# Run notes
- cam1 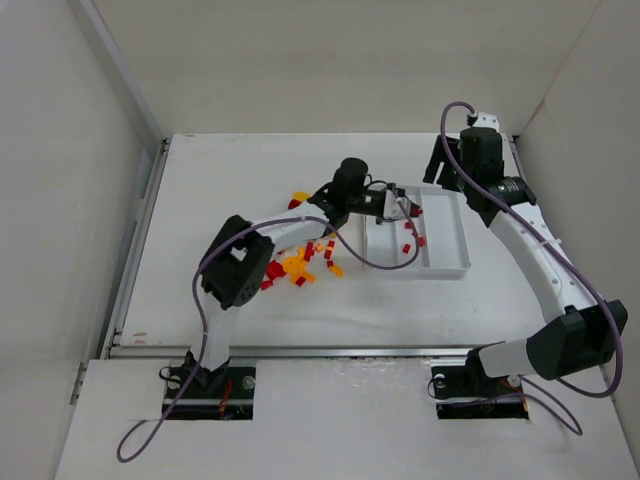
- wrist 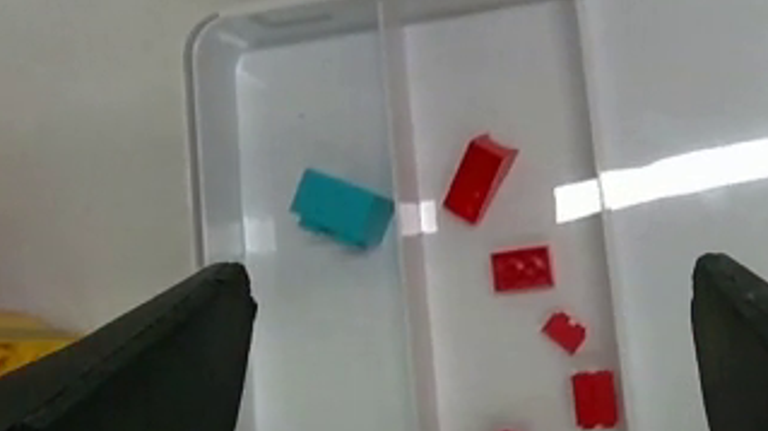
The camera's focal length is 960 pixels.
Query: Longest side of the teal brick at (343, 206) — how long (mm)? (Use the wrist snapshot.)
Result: 41 millimeters.
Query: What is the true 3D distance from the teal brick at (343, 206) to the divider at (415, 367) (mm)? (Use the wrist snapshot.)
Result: 72 millimeters.
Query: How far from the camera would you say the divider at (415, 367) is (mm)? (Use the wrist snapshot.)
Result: 386 millimeters.
